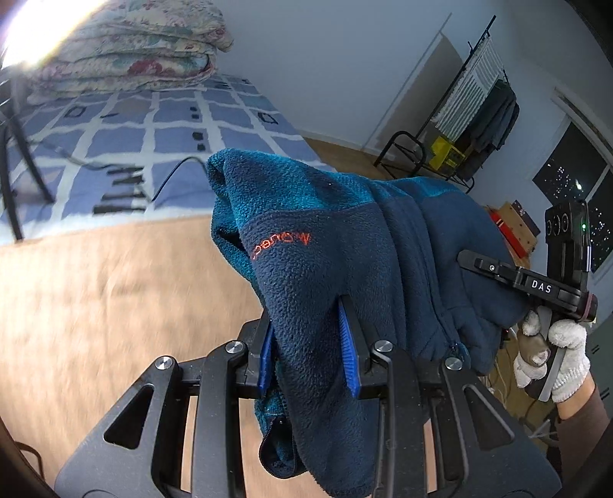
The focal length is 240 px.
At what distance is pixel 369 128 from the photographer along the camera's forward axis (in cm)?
176.5

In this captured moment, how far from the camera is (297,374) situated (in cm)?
9.0

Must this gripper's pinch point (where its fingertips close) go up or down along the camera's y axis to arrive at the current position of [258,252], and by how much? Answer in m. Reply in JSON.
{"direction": "up", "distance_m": 0.031}

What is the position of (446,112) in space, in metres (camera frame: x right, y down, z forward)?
(1.039, -0.981, 1.338)

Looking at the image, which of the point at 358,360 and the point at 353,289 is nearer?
the point at 358,360

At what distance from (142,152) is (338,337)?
0.43m

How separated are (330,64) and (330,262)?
5.131 ft

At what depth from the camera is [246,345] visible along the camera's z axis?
0.08 meters

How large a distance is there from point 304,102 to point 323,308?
5.141ft

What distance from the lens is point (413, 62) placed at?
1.32m

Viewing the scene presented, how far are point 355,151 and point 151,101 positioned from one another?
1.63m

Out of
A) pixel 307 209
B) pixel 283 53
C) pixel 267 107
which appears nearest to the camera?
pixel 307 209

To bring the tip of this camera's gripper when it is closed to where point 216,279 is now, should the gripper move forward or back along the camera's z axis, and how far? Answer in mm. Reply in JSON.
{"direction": "forward", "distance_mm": 104}

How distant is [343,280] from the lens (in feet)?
0.39

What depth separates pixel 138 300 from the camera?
0.593ft

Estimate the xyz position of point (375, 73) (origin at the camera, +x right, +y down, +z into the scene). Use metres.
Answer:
(0.493, -1.228, 1.336)

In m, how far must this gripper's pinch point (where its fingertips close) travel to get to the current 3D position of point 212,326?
0.12

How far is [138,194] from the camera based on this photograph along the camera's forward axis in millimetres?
272

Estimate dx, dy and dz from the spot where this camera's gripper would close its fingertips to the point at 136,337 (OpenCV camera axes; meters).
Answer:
(-0.149, 0.047, 0.028)

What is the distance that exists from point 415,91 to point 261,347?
2.22 m

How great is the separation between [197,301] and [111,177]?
0.26m

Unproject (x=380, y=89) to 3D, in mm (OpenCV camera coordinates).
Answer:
(561, -1184, 1473)

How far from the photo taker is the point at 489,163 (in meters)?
2.27

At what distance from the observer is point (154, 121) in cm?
40.3

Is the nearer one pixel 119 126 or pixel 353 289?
pixel 353 289

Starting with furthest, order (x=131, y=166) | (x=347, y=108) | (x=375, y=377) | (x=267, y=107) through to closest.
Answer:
(x=347, y=108), (x=267, y=107), (x=131, y=166), (x=375, y=377)

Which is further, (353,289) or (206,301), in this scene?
(206,301)
